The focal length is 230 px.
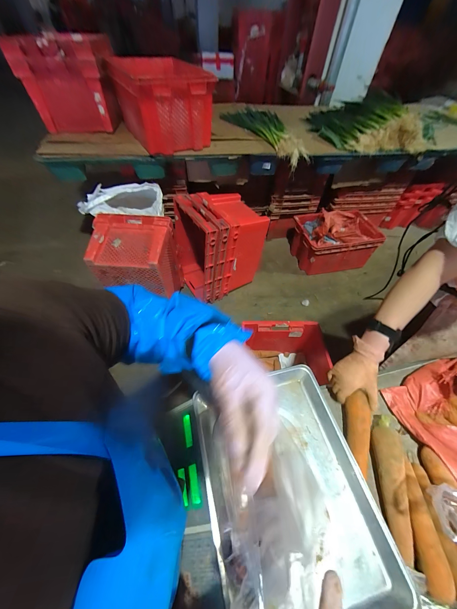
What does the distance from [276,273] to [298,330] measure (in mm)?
812

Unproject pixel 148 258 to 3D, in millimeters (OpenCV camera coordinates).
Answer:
(-420, -245, 1219)

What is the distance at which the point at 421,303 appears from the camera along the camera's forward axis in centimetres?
49.4

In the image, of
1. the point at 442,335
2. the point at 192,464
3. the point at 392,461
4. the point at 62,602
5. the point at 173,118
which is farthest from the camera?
the point at 173,118

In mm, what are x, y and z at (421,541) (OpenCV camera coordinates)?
(341, 418, 407)

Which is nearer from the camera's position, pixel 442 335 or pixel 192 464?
pixel 192 464

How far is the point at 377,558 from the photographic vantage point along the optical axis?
32.7 cm

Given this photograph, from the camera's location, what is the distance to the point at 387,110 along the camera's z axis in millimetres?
1618

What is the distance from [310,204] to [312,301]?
2.949 feet

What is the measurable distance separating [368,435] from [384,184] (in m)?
2.19

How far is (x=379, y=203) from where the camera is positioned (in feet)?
7.09

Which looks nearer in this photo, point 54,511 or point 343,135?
point 54,511

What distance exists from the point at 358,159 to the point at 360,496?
6.281 ft

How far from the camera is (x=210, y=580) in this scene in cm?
33.4

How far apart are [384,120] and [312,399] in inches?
82.88

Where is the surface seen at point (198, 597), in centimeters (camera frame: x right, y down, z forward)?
(-4.4, 43.0, 33.9)

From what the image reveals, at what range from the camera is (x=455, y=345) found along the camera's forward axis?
0.59m

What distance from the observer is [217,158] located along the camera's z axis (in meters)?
1.44

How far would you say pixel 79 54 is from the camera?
130.6 cm

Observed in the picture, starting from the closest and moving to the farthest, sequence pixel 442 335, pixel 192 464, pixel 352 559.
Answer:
pixel 352 559
pixel 192 464
pixel 442 335

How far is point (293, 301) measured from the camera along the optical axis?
182.5 centimetres

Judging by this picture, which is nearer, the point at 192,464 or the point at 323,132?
the point at 192,464

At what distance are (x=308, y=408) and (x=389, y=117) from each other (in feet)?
7.07
